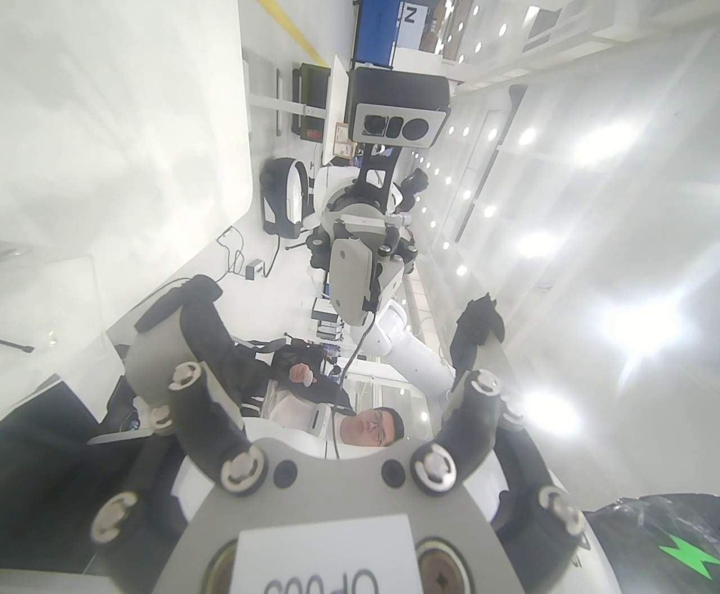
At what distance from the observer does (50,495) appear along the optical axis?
45.1 cm

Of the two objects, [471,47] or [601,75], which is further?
[471,47]

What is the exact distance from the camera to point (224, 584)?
4.6 centimetres

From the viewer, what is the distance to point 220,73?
1.231 ft

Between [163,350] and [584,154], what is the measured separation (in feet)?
19.724

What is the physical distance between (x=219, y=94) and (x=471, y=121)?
7.224 m

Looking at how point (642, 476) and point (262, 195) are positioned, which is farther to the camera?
point (642, 476)

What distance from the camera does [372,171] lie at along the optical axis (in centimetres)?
25.9

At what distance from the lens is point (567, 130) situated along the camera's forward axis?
4277mm

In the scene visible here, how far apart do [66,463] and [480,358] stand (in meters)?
0.767

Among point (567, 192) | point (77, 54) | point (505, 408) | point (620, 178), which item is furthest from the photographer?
point (567, 192)

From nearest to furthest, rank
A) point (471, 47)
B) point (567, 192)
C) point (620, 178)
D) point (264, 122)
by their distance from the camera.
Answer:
point (264, 122)
point (620, 178)
point (567, 192)
point (471, 47)

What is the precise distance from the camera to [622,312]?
3537 mm

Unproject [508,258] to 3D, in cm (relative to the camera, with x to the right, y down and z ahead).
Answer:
(316.4, -71.5, 490.2)

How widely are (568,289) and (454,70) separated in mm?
4924

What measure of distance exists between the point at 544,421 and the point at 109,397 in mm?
5447

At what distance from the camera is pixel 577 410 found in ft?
12.459

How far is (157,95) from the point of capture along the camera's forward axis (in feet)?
0.906

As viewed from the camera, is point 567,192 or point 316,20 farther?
point 567,192

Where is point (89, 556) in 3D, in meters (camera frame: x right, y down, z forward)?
(-0.470, 0.477, 0.458)

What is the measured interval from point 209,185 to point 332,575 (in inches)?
18.40

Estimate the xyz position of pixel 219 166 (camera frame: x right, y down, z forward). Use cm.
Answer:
(-20.9, -21.1, 41.3)

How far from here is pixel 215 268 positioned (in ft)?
5.523
